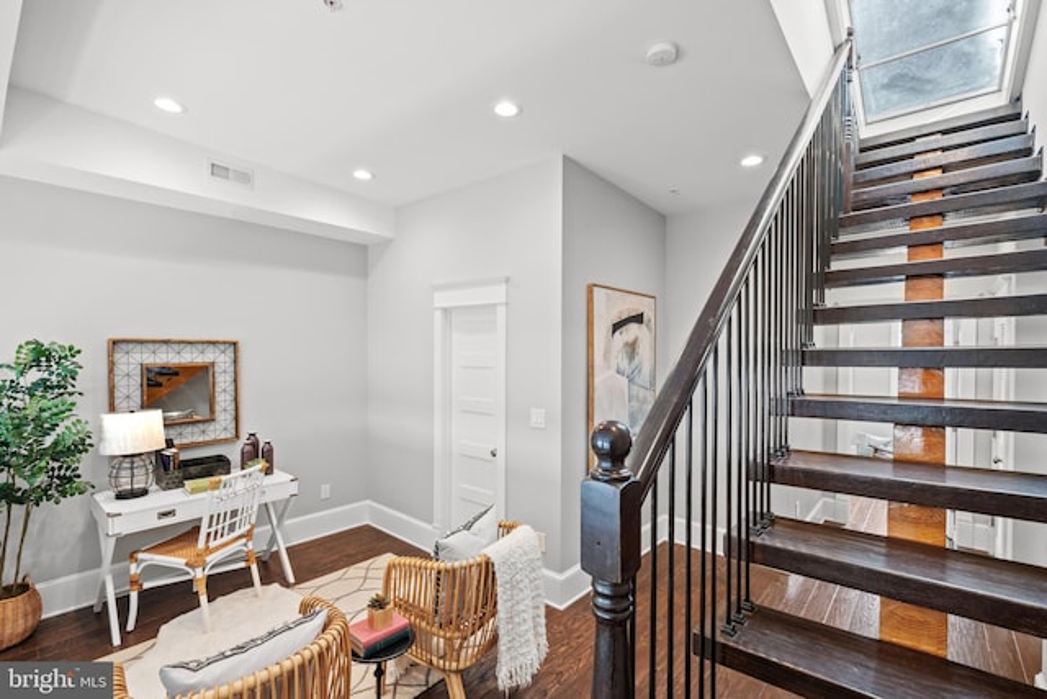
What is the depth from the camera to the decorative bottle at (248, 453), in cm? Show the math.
Edge pixels: (249, 432), (249, 466)
Actual size across the view ~ 25.3 cm
Size in pixels = 466 - 432 = 34 px
Focal length ~ 490 px
Depth = focal length * actual size / size in pixels = 490 * 25.3 / 34 = 364.6 cm
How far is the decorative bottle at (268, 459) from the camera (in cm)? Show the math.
Edge pixels: (267, 440), (267, 475)
Actual size across the view ~ 26.6 cm
Size in pixels = 475 - 440 = 35 px
Depth = focal length * actual size / size in pixels = 490 * 26.6 / 35 = 372.4 cm
